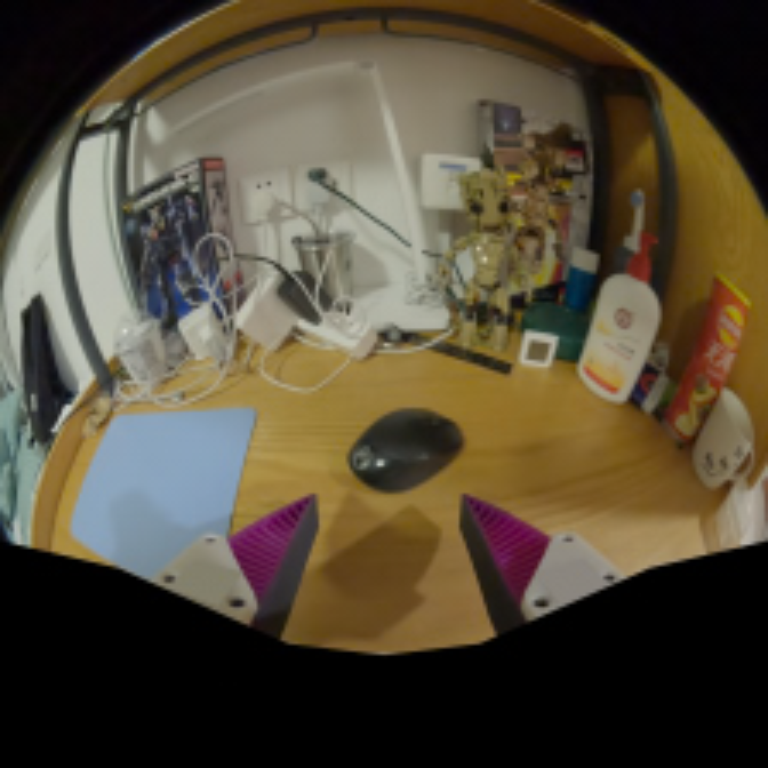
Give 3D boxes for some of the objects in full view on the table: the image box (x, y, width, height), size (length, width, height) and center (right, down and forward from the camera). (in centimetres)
1. black computer mouse: [346, 408, 117, 86], [8.5, 5.7, 3.4], [1.9, 5.6, 23.9] cm

